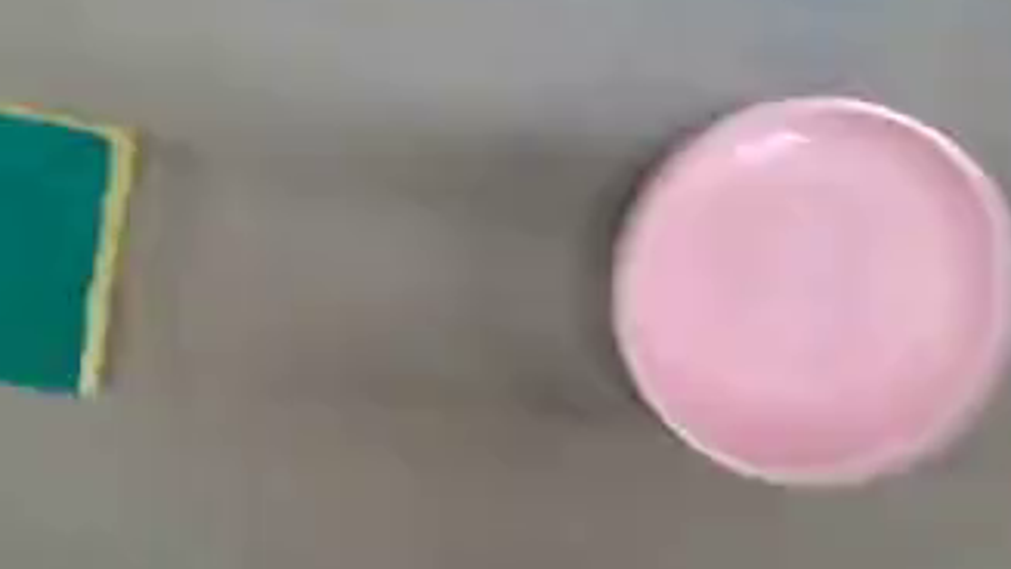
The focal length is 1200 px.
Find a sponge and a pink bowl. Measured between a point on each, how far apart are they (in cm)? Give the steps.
Sponge: pixel (32, 190), depth ≈ 44.0 cm
Pink bowl: pixel (820, 258), depth ≈ 44.5 cm
Gap in the image plane ≈ 29.3 cm
Depth gap = 44.5 − 44.0 = 0.5 cm
Total distance = √(gap in the image plane² + depth gap²) = √(29.3² + 0.5²) = 29.3 cm
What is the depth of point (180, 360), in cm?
47.8
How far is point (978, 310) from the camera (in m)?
0.421
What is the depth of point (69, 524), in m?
0.499
